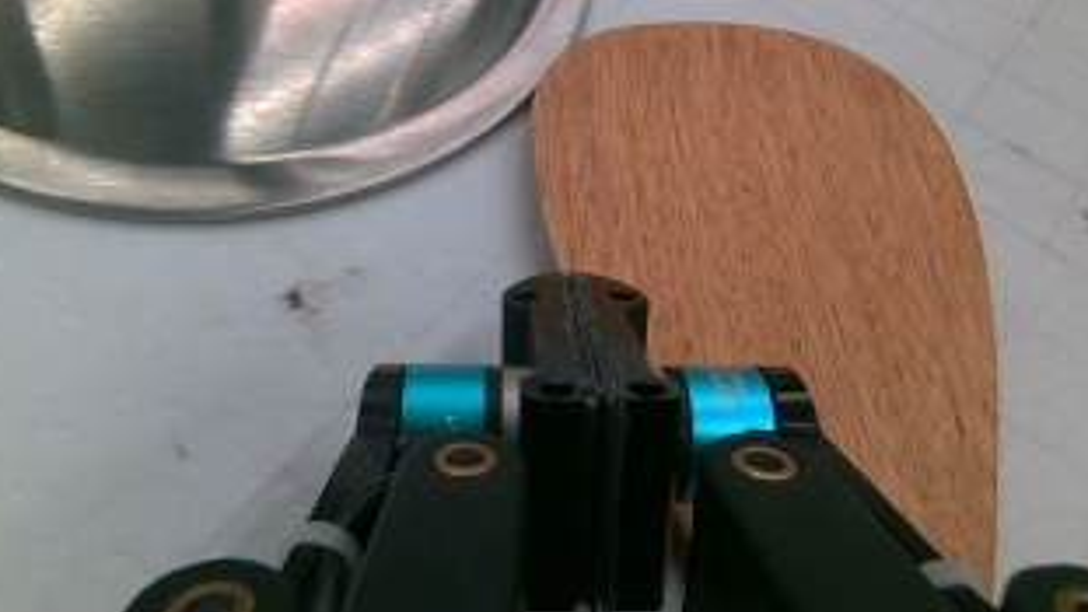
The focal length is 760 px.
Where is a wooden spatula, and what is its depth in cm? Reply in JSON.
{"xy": [753, 190], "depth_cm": 11.7}
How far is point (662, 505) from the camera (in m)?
0.071
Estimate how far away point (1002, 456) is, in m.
0.116
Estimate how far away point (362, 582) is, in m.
0.052
